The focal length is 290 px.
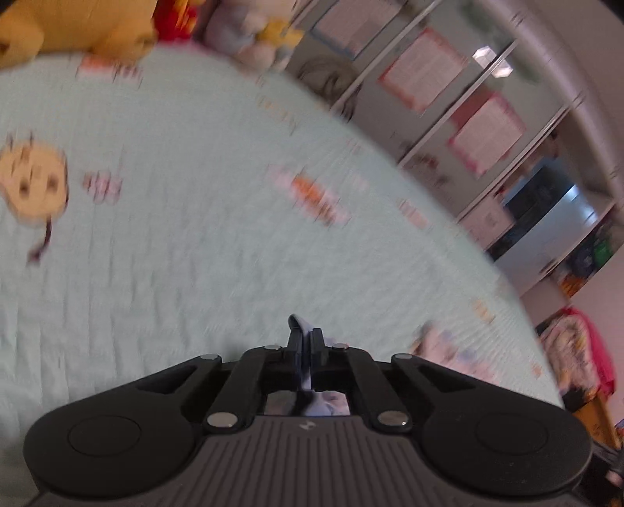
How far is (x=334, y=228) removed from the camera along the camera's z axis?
406mm

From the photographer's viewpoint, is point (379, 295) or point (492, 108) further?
point (492, 108)

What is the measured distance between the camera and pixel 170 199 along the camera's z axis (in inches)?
9.24

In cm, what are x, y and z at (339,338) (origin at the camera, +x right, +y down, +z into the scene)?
(3.0, 6.8, 26.2)

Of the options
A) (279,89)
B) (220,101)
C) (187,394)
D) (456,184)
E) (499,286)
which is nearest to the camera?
(187,394)

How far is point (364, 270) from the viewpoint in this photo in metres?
0.38

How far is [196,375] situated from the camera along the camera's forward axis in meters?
0.08

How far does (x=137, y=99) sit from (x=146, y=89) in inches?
2.05

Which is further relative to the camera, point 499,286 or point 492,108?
point 492,108

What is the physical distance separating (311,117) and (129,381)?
889 millimetres

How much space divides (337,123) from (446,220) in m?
0.64

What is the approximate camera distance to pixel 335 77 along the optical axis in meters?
1.88

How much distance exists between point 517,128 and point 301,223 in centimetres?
241.6

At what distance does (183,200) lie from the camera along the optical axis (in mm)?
245

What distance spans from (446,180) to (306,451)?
245.1 cm

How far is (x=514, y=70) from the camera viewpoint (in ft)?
4.75

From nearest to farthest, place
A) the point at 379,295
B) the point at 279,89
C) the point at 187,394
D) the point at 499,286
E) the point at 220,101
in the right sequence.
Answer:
the point at 187,394 → the point at 379,295 → the point at 220,101 → the point at 279,89 → the point at 499,286

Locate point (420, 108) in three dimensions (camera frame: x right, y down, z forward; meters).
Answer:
(0.871, -1.203, 1.878)

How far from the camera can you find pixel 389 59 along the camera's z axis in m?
1.72

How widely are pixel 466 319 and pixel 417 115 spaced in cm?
193.9

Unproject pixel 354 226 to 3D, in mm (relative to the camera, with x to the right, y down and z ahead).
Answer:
(75, -62, 456)

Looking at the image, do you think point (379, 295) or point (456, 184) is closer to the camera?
point (379, 295)

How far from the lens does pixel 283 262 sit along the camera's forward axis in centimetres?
28.3
